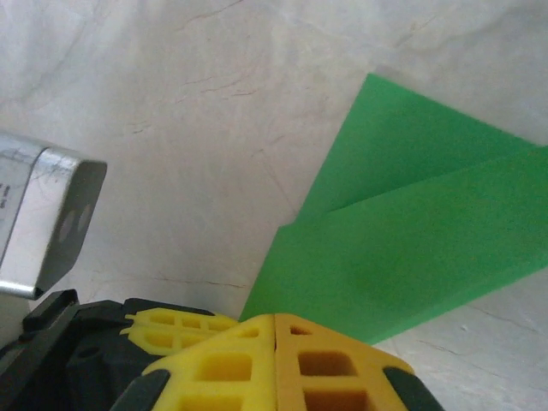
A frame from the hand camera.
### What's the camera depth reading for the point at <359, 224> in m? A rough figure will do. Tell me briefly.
Close to 0.11m.

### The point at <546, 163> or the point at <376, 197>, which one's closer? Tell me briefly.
It's the point at <546, 163>.

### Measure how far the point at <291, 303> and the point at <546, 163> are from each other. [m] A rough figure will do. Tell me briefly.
About 0.09m apart.

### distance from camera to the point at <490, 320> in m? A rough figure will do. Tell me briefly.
Its depth is about 0.10m.

